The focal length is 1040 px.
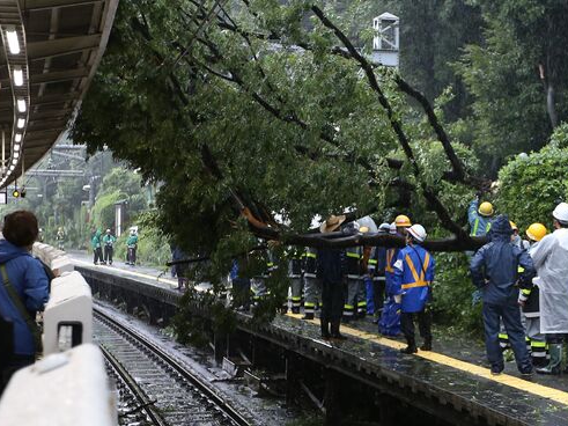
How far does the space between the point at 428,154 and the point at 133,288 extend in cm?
1792

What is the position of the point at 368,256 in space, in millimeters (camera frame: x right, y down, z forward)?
(1257, 646, 15528)

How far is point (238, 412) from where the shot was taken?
547 inches

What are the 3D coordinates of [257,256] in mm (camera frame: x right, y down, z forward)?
(-331, 540, 13004)

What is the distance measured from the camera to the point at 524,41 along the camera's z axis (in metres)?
30.3

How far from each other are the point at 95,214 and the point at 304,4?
49085 mm

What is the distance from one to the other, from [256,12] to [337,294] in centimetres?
364

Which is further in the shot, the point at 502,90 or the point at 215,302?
the point at 502,90

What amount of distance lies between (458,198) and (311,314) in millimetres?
3186

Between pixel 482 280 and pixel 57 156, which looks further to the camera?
pixel 57 156

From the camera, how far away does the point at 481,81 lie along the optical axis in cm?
3198

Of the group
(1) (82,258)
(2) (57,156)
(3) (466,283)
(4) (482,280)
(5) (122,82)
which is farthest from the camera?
(2) (57,156)

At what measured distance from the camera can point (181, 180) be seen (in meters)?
12.8

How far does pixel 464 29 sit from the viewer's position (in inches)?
1442

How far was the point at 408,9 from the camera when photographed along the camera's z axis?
3634 cm

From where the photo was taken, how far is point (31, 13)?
1131cm

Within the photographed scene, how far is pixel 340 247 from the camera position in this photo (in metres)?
12.8

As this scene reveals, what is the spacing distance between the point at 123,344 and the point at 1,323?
764 inches

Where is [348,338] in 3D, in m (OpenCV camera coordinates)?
(0.82, 1.59, 13.18)

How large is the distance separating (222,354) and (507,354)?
8.72m

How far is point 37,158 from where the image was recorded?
2858cm

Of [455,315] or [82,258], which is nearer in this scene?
[455,315]

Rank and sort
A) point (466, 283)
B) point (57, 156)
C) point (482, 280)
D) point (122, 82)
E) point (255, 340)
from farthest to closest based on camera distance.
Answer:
1. point (57, 156)
2. point (255, 340)
3. point (466, 283)
4. point (122, 82)
5. point (482, 280)
